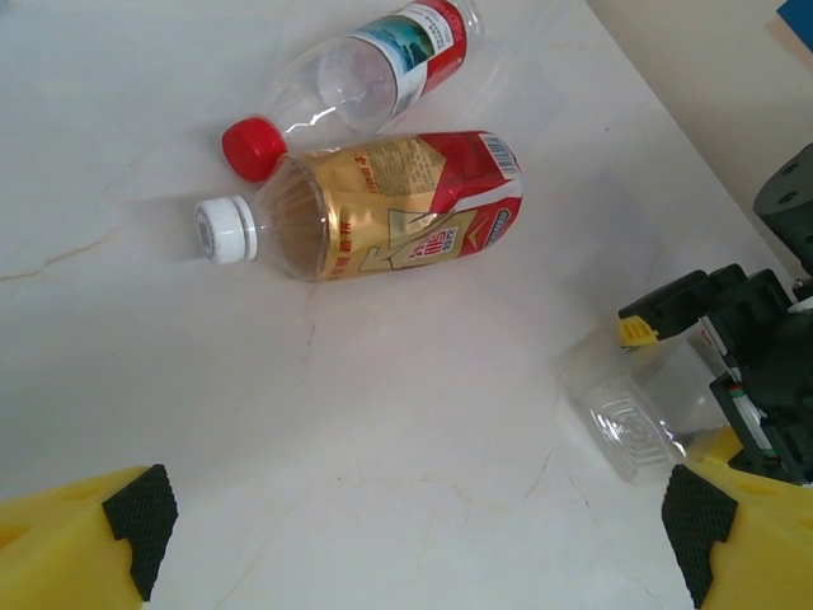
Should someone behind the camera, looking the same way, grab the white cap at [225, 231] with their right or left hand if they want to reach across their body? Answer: right
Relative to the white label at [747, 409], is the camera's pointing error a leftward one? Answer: yes
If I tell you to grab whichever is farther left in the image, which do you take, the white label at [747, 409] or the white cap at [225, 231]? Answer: the white cap
